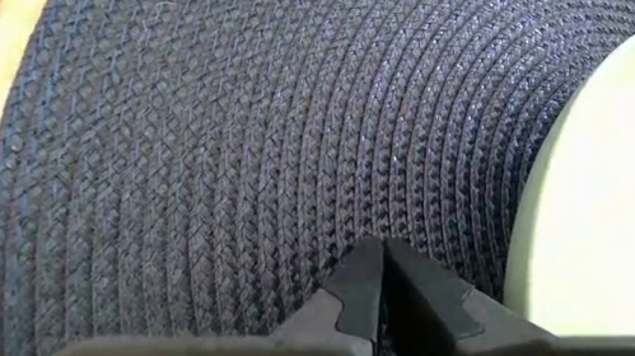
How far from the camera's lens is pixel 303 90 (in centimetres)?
10.5

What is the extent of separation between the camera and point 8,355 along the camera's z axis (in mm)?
83

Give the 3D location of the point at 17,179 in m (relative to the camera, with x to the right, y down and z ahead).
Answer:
(-0.061, 0.000, 0.089)

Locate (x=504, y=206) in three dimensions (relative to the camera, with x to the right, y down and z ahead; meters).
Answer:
(0.054, 0.008, 0.114)

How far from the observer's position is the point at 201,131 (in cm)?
9.9

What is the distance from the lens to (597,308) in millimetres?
119

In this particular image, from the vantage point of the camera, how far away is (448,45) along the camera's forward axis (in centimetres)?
11.7

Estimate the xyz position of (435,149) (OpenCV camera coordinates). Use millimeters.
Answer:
(33, -8, 111)

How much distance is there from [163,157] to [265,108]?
26 mm

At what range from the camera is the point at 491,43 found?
0.120 meters

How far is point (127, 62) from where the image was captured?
0.318 feet

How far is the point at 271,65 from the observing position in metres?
0.105

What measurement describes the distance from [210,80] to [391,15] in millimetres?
53

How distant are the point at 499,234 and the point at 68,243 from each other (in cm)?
10.6

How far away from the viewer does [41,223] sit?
89 millimetres

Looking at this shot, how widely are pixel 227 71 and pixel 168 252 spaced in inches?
1.75

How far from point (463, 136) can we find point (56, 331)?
0.107 m

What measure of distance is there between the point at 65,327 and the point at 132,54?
0.198ft
